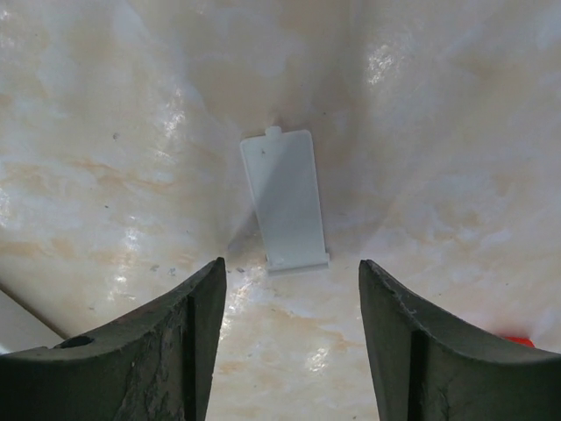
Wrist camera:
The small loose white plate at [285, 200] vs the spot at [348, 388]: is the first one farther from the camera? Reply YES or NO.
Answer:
NO
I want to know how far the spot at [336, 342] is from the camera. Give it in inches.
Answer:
7.6 in
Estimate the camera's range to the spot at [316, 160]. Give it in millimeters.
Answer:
131 mm
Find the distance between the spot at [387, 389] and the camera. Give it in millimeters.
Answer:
101 mm
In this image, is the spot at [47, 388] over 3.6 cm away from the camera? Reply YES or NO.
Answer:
YES
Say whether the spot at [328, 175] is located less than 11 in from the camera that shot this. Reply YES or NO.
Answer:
YES
